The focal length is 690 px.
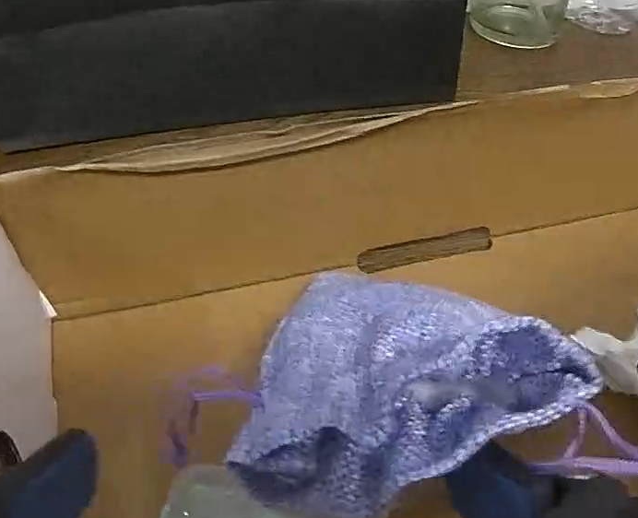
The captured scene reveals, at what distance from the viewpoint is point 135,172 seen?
0.732ft

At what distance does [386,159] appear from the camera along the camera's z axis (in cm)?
24.6

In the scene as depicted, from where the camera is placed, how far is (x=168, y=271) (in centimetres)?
25.5

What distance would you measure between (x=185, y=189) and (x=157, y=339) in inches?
2.35

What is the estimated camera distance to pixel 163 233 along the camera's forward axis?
243 mm

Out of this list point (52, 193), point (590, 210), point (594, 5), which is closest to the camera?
point (52, 193)

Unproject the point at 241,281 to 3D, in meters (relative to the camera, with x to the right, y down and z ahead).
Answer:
(-0.030, 0.009, 0.269)

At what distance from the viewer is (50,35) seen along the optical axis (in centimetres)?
30.7

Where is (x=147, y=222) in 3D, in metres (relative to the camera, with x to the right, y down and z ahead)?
(-0.060, -0.013, 0.237)

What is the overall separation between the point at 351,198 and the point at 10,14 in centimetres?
19.2

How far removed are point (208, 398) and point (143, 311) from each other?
4.9 centimetres

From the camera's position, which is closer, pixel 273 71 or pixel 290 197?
pixel 290 197

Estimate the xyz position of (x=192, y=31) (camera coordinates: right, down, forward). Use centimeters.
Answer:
(-6.1, -11.2, 32.3)

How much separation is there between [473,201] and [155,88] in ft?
0.56

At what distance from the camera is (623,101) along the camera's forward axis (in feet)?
0.83

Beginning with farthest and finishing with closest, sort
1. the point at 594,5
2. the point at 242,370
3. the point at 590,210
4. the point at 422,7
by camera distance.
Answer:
the point at 594,5 > the point at 422,7 > the point at 590,210 > the point at 242,370

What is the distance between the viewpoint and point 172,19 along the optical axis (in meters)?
0.32

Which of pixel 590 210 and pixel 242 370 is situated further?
pixel 590 210

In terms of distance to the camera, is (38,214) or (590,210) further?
(590,210)

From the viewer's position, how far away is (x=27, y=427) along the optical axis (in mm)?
196

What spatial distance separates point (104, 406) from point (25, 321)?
0.134 feet

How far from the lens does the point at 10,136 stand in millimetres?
335

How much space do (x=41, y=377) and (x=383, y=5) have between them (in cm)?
23.7
